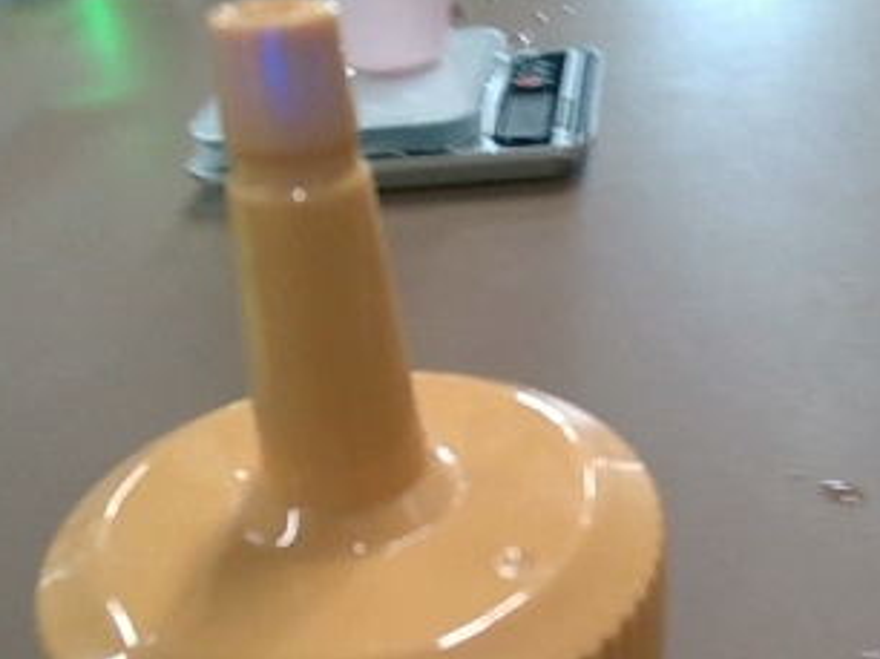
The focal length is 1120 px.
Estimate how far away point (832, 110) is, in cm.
56.9
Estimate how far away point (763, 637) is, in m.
0.29
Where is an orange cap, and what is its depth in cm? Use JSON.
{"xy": [355, 620], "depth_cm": 7.6}
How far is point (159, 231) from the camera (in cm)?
54.4
